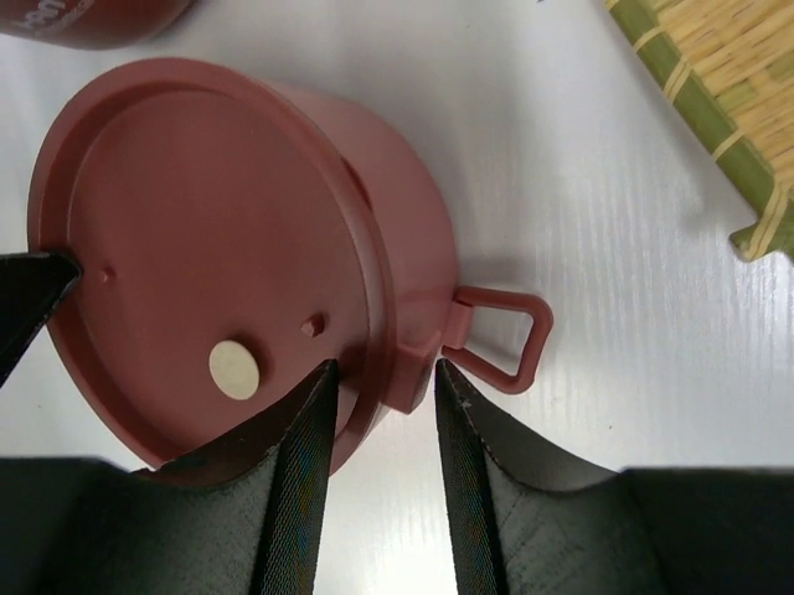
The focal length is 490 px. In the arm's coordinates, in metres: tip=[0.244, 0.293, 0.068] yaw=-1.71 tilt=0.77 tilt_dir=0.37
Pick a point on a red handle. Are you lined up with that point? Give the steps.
Red handle: at (469, 298)
Spot straight below the gripper: (384, 367)
Error right in the picture ~ 0.014 m
Error up in the picture ~ 0.015 m
Picture right, in the arm's axes = (cos(yaw), sin(yaw)) = (cos(-1.71), sin(-1.71)) = (-0.139, -0.990)
Picture up, in the arm's axes = (-sin(yaw), cos(yaw)) = (0.990, -0.139)
Move = error right * picture right + error up * picture up = 0.014 * (-0.139, -0.990) + 0.015 * (0.990, -0.139) = (0.013, -0.016) m
New position = tip + move = (0.244, 0.293) + (0.013, -0.016) = (0.257, 0.277) m
Distance to move = sqrt(0.013**2 + (-0.016)**2) = 0.021 m
Lined up (within 0.02 m)? 0.021 >= 0.02, so no
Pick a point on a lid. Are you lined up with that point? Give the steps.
Lid: at (216, 222)
Spot straight below the gripper: (384, 367)
Error right in the picture ~ -0.054 m
Error up in the picture ~ 0.042 m
Picture right, in the arm's axes = (cos(yaw), sin(yaw)) = (cos(-1.71), sin(-1.71)) = (-0.139, -0.990)
Picture up, in the arm's axes = (-sin(yaw), cos(yaw)) = (0.990, -0.139)
Move = error right * picture right + error up * picture up = -0.054 * (-0.139, -0.990) + 0.042 * (0.990, -0.139) = (0.049, 0.048) m
New position = tip + move = (0.244, 0.293) + (0.049, 0.048) = (0.293, 0.341) m
Distance to move = sqrt(0.049**2 + 0.048**2) = 0.069 m
Lined up (within 0.02 m)? 0.069 >= 0.02, so no
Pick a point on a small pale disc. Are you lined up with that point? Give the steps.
Small pale disc: at (232, 365)
Spot straight below the gripper: (384, 367)
Error right in the picture ~ -0.050 m
Error up in the picture ~ -0.004 m
Picture right, in the arm's axes = (cos(yaw), sin(yaw)) = (cos(-1.71), sin(-1.71)) = (-0.139, -0.990)
Picture up, in the arm's axes = (-sin(yaw), cos(yaw)) = (0.990, -0.139)
Move = error right * picture right + error up * picture up = -0.050 * (-0.139, -0.990) + (-0.004) * (0.990, -0.139) = (0.003, 0.050) m
New position = tip + move = (0.244, 0.293) + (0.003, 0.050) = (0.247, 0.343) m
Distance to move = sqrt(0.003**2 + 0.050**2) = 0.050 m
Lined up (within 0.02 m)? 0.050 >= 0.02, so no
